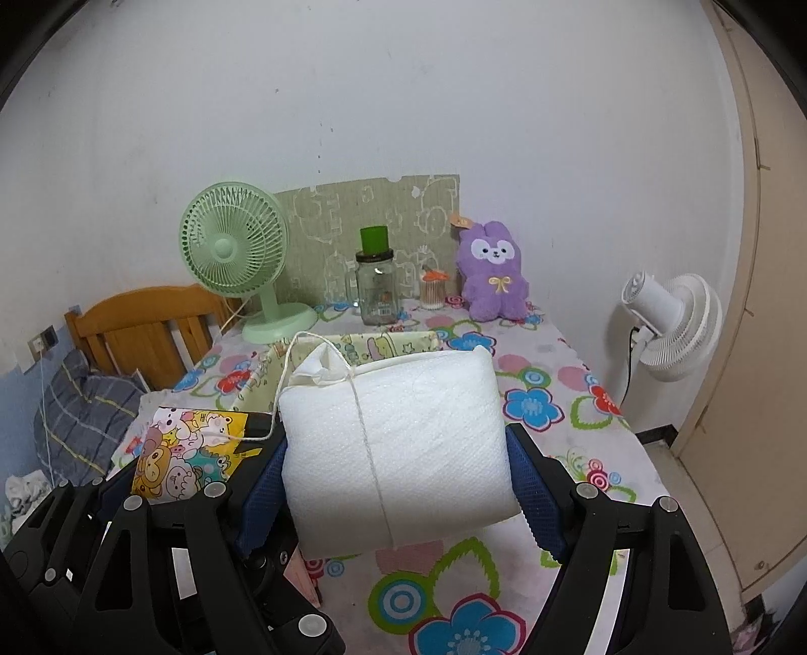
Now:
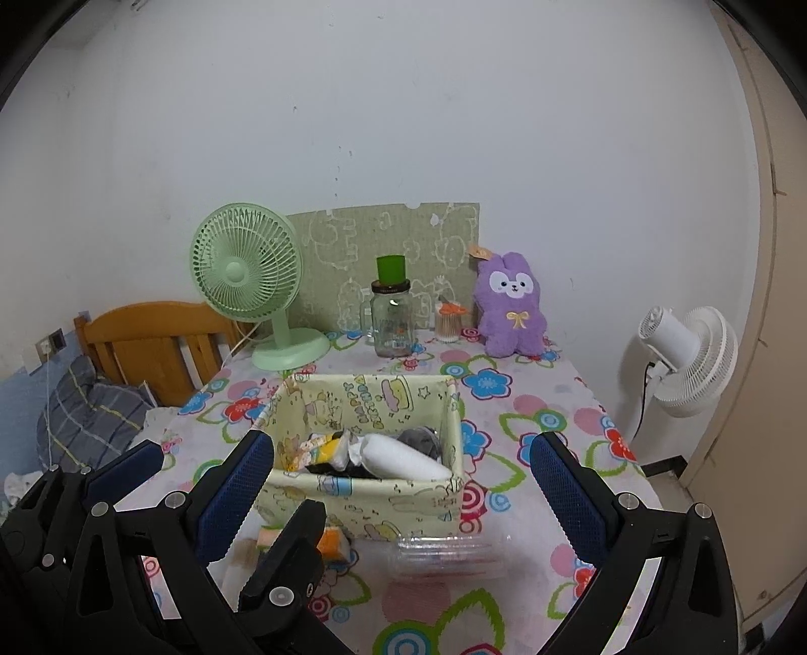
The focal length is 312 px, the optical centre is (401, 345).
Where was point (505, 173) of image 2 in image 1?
[484, 145]
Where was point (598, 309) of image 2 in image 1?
[581, 275]
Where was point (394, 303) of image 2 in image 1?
[378, 271]
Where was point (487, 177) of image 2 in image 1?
[467, 149]
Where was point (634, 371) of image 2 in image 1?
[619, 336]
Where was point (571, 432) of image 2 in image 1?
[555, 388]
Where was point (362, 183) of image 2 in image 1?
[345, 159]
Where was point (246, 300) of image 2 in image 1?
[235, 275]
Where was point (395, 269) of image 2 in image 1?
[378, 239]
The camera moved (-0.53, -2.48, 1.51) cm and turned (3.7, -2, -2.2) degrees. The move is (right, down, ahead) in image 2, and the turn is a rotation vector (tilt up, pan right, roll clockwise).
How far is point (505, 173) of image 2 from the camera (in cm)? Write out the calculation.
Match in image 1: (484, 145)
Lens distortion: too large to triangulate
Depth by eye ≈ 54.8 cm
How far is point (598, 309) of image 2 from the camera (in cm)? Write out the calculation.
Match in image 1: (581, 275)
Lens distortion: too large to triangulate
Depth by eye ≈ 65.5 cm
